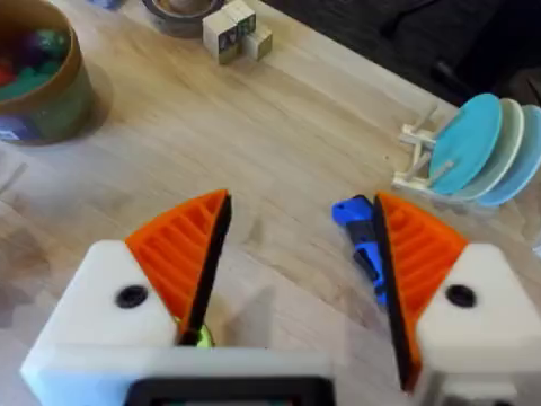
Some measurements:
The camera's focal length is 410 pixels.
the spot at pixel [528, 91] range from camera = 147.9 cm.
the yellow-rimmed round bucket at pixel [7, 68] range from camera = 43.3 cm.
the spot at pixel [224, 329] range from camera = 41.2 cm.
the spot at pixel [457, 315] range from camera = 11.3 cm.
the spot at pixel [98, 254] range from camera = 14.3 cm.
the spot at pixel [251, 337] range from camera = 41.1 cm.
